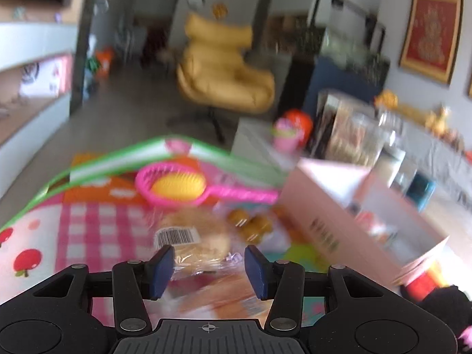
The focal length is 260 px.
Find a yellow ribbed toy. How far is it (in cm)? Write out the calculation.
Position in the image: (179, 186)
Opposite edges: (152, 185), (205, 187)
Apparent size = √((205 − 152)² + (187 − 185)²) = 53 px
Actual size ≈ 5.6 cm
Depth = focal length × actual size / apparent size = 260 × 5.6 / 53 = 27.5 cm
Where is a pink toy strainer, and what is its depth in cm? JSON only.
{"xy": [151, 172], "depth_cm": 28.6}
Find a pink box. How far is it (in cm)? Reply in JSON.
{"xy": [317, 192], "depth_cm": 27.8}
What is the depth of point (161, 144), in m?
0.411
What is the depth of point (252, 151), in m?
0.963
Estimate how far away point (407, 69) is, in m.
1.731
